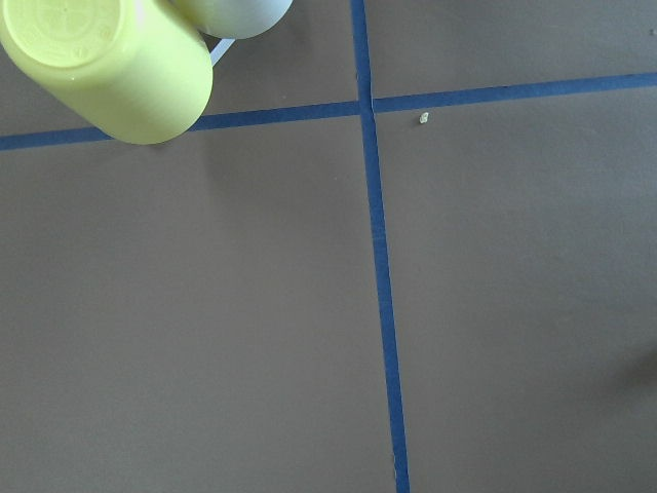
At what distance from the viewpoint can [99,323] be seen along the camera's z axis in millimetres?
340

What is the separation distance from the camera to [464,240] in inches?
13.35

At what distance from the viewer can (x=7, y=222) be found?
33.6cm

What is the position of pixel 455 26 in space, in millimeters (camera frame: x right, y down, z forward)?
(88, -155, 332)

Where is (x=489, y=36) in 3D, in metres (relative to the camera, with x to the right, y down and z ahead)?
(0.112, -0.149, 0.333)

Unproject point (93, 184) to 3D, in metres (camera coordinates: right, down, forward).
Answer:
(-0.165, -0.046, 0.335)

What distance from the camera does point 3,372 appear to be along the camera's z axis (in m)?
0.341

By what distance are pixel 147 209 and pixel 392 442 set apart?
242 mm

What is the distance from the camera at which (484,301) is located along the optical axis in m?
0.341

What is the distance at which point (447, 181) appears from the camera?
337 millimetres

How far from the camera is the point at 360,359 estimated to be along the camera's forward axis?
343mm

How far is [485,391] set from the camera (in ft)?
1.129

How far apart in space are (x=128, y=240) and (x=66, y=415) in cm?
13.5

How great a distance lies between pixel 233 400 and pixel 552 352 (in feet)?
0.761

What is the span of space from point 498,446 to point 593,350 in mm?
97

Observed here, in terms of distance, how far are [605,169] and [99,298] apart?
0.370 meters

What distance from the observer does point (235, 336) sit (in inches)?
13.43

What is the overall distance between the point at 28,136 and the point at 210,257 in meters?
0.153
